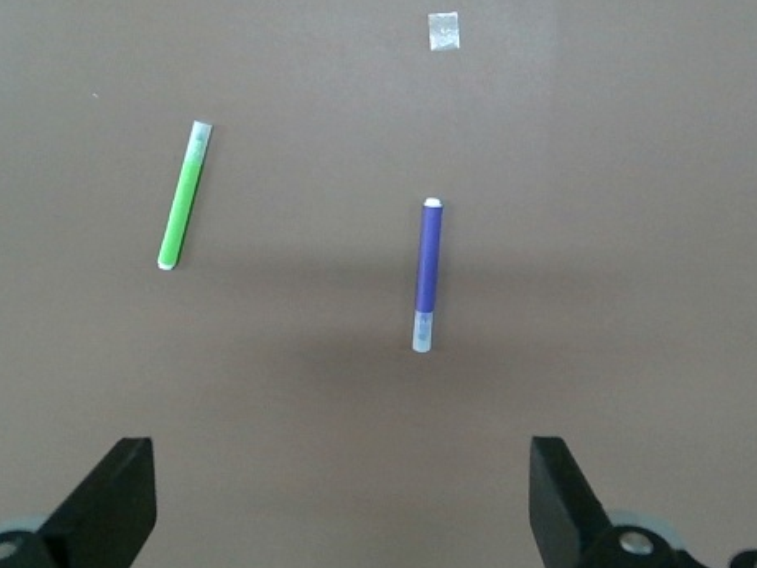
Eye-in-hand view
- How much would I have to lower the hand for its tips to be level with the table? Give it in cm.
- The drop is 38.1 cm.
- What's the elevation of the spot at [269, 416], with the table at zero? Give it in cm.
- Its height is 0.0 cm.
